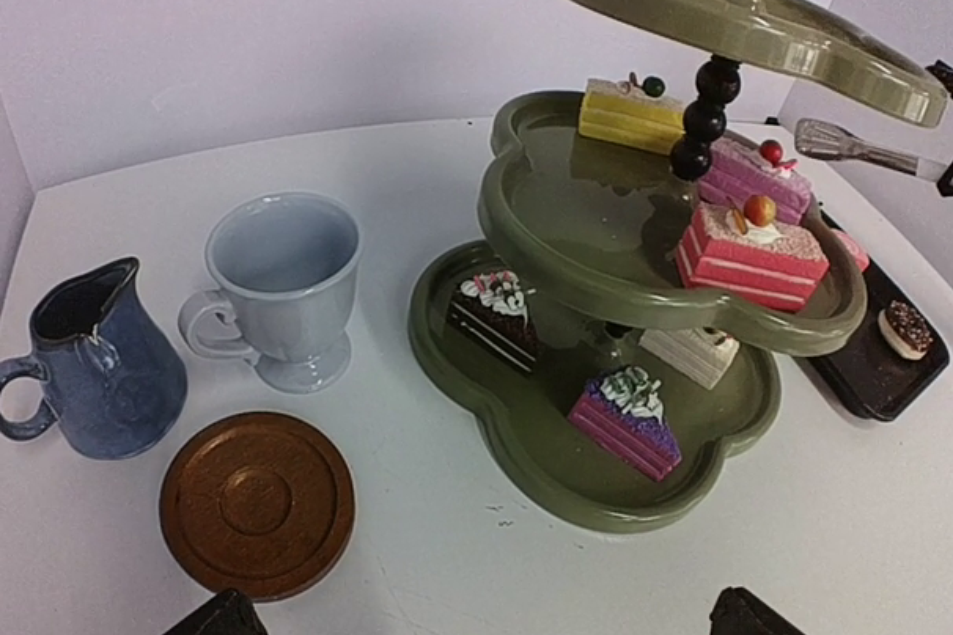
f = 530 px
**If a tag for the gripper must sit beside it facing away from the white cup, should it go on the gripper's left or right side?**
right

**Suppose a toy car drives from the white cup straight to the photo's right side. Does it have to cross the middle of the photo?**
yes

**Moving sideways, through which edge could the brown saucer at pixel column 257, row 494 leave the frame after the shorter trip: right or left?**
left

**For a narrow frame that holds only half the photo, right or left, which half should go in so the brown saucer at pixel column 257, row 494 is included?**
left

